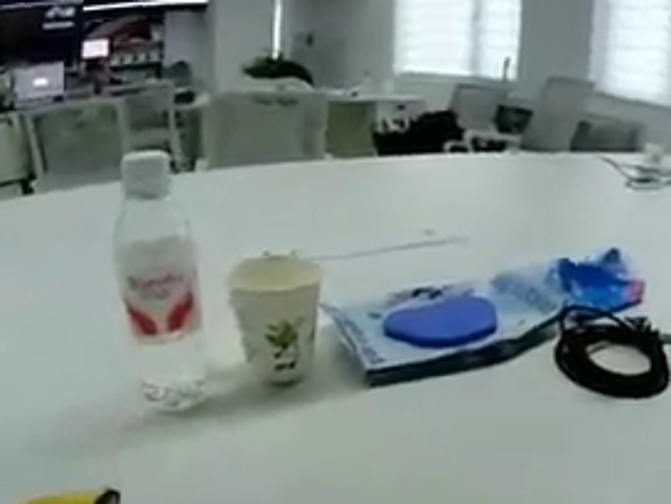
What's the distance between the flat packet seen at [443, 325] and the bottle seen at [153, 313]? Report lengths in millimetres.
249

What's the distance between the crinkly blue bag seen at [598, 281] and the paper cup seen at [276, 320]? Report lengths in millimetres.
380

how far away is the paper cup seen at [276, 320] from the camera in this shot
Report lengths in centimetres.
35.6

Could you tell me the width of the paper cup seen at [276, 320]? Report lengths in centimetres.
5.9

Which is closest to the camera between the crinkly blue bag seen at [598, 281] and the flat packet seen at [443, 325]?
flat packet

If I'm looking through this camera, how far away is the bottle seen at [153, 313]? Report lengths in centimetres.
30.7

